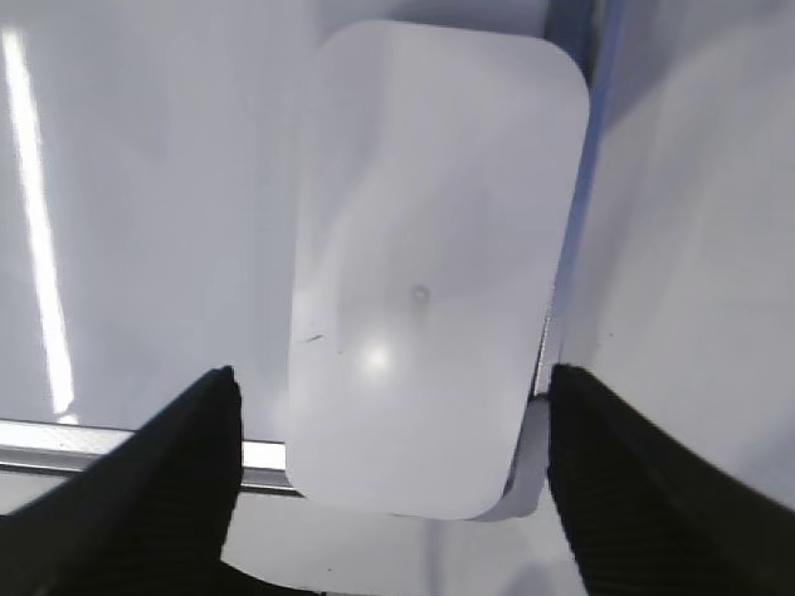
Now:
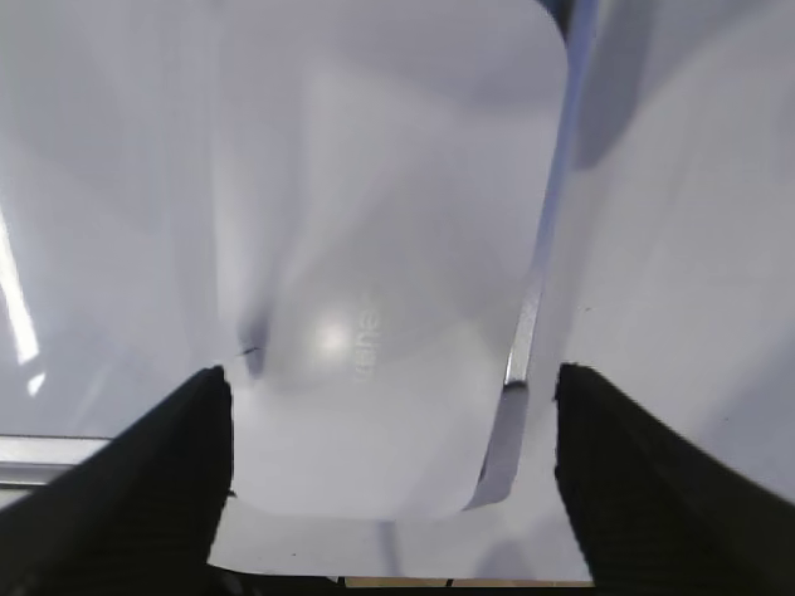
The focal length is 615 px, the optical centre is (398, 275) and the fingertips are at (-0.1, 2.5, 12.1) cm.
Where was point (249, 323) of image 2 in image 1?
[317, 312]
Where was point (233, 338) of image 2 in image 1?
[303, 325]
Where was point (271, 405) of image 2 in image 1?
[326, 394]
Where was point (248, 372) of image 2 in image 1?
[310, 359]
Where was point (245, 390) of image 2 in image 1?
[306, 377]
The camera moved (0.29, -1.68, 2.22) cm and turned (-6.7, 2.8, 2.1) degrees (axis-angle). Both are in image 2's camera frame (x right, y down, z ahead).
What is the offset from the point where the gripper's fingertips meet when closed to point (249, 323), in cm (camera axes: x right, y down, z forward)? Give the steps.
Same point in image 1: (317, 312)
Lens distortion: small
Corrected for the turn = (317, 312) rotated by (6.7, -2.8, -2.1) degrees = (286, 244)
Disparity in y = 244 - 323 = -79 px
Pixels from centre = 244 - 275 = -31 px
Depth = (focal length · move down - pixels from centre · move ahead) / disparity = (615 · (-1.68) - (-31) · 2.22) / (-79) = (-1033.2 - (-68.82)) / (-79) = -964.38 / (-79) = 12.2 cm
Right of the camera = (x - centre x) · depth / focal length = (249 - 398) · 12.2 / 615 = -3.0 cm
Down from the camera = (y - centre y) · depth / focal length = (323 - 275) · 12.2 / 615 = 1.0 cm
From the fingertips = (right, down, depth) - fingertips = (-3.0, 1.0, 12.2) - (-0.1, 2.5, 12.1) = (-2.9, -1.5, 0.1) cm
Between the fingers? maybe
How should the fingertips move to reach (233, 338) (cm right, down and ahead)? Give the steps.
Same point in image 1: (303, 325)
Lens distortion: small
Corrected for the turn = (303, 325) rotated by (6.7, -2.8, -2.1) degrees = (273, 257)
Disparity in y = 257 - 338 = -81 px
Pixels from centre = 257 - 275 = -18 px
Depth = (focal length · move down - pixels from centre · move ahead) / disparity = (615 · (-1.68) - (-18) · 2.22) / (-81) = (-1033.2 - (-39.96)) / (-81) = -993.24 / (-81) = 12.3 cm
Right of the camera = (x - centre x) · depth / focal length = (233 - 398) · 12.3 / 615 = -3.3 cm
Down from the camera = (y - centre y) · depth / focal length = (338 - 275) · 12.3 / 615 = 1.3 cm
From the fingertips = (right, down, depth) - fingertips = (-3.3, 1.3, 12.3) - (-0.1, 2.5, 12.1) = (-3.2, -1.2, 0.2) cm
Between the fingers? maybe
